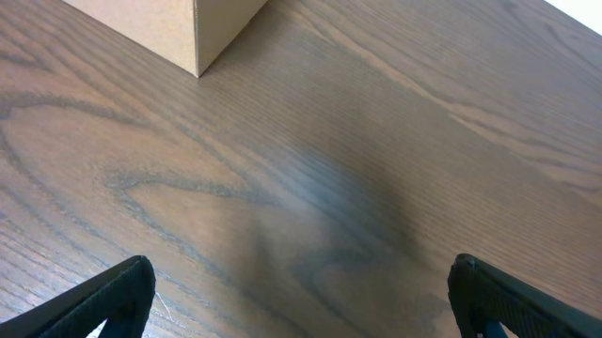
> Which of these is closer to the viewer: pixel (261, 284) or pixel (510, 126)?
Pixel (261, 284).
